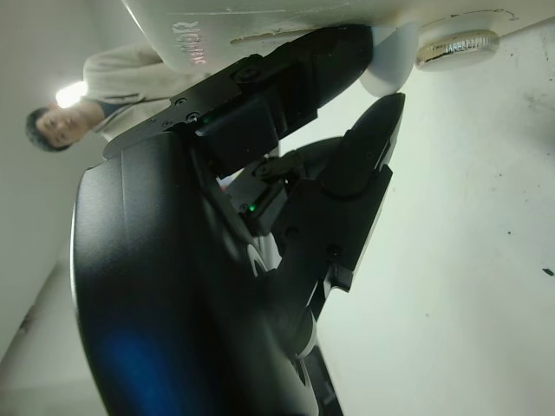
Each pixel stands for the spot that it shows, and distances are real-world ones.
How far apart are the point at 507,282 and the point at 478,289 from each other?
1.7cm

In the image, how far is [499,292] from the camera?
0.362 ft

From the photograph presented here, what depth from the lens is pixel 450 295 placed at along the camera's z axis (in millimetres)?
139

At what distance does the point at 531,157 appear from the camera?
8.7cm

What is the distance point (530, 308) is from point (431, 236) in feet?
0.168

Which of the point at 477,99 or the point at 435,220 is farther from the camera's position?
the point at 435,220

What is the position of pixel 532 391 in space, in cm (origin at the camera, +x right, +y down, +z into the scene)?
(11.1, 8.1, 10.2)

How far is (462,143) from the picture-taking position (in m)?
0.110

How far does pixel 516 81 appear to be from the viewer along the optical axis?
0.085 metres

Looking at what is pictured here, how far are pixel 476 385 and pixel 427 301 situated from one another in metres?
0.046

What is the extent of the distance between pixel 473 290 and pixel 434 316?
0.136 feet

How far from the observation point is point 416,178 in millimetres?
142

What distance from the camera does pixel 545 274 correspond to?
0.090 meters

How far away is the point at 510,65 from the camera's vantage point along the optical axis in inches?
3.38

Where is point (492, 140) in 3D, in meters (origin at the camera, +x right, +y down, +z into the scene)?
(0.086, -0.023, 0.098)

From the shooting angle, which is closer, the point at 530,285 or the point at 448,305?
the point at 530,285

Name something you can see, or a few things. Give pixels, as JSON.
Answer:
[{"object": "silver dial", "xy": [456, 48]}, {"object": "white lever", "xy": [391, 69]}]
